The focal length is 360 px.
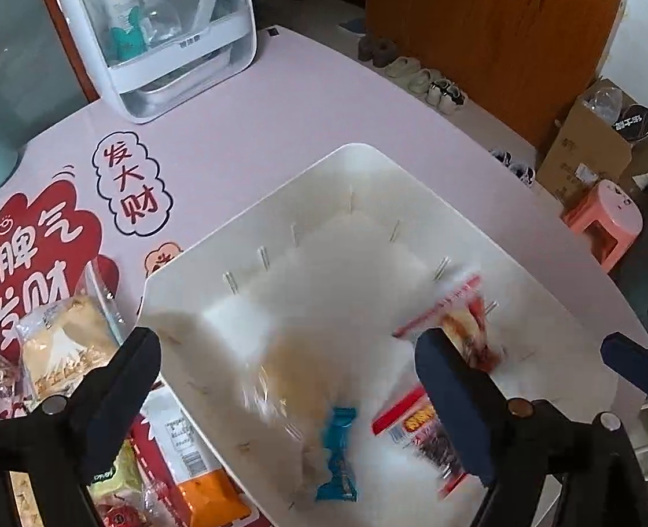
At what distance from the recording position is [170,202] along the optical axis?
14.93 inches

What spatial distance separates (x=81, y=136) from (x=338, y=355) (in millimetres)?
503

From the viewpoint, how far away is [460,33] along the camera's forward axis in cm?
144.4

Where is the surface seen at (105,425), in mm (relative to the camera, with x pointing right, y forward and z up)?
(-52, 69, -41)

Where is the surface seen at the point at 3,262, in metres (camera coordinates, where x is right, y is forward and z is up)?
(-0.417, 0.328, -0.008)

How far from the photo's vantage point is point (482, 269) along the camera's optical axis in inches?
11.05

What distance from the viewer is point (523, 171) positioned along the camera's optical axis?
1351 mm

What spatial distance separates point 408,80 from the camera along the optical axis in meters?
1.714

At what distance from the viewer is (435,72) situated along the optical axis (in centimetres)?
169.2

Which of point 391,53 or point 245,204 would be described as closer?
point 245,204

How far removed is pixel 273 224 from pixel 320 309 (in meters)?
0.087

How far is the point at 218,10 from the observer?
0.401 meters

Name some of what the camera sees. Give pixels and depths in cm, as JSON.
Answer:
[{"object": "white bin", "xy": [362, 168], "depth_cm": 32.1}, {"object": "blurry pale bun pack", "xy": [286, 382], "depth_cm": 28.6}]

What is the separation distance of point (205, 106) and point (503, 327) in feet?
1.567

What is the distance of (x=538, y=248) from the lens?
1.179ft

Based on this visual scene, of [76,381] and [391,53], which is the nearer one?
[76,381]

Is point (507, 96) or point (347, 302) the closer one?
point (347, 302)

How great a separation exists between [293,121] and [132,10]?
0.276 metres
